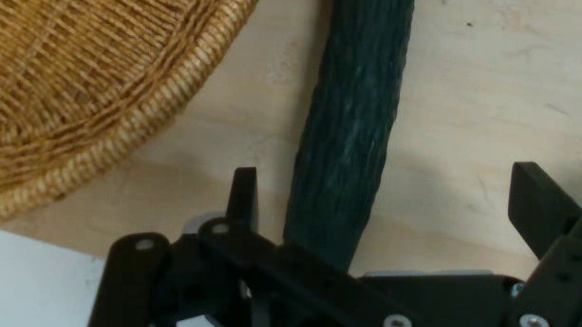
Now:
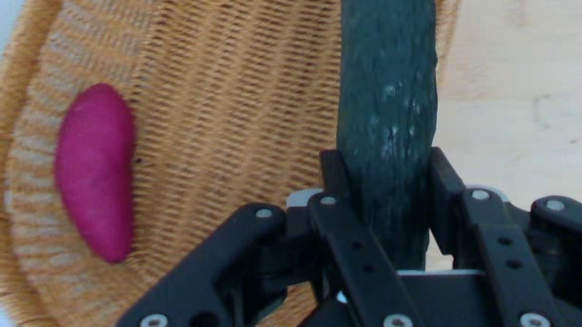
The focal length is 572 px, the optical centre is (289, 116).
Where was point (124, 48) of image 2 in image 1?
out of view
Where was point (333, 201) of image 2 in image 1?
on the gripper
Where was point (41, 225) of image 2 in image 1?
out of view
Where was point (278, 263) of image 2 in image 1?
moved
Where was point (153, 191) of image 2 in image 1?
out of view
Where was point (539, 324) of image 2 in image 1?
on the gripper
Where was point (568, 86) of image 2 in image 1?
out of view
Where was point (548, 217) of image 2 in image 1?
moved
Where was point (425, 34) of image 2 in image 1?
moved
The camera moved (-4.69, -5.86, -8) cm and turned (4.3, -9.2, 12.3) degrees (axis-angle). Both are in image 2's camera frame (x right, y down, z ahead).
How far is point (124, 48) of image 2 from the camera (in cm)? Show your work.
Match in image 1: out of view, so can't triangulate
Depth ≈ 40.9 cm
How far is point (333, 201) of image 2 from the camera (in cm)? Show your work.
Match in image 1: it moves with the camera, so can't triangulate
Depth ≈ 14.7 cm
